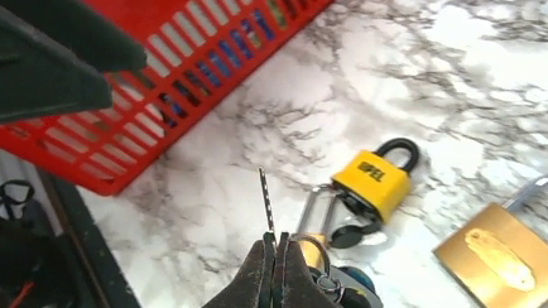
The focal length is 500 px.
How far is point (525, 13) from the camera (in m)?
0.393
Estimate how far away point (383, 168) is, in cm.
35.0
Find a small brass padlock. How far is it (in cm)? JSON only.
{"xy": [499, 259], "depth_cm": 28.8}
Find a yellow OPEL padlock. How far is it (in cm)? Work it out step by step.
Position in the image: (373, 186)
Edges: (347, 165), (391, 214)
Size in pixels = sqrt((391 - 347)**2 + (214 - 165)**2) = 66 px
Physical size ~ 4.8 cm
Depth = focal length * physical size / size in pixels = 500 * 4.8 / 66 = 36.4 cm
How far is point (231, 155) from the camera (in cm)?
47.2
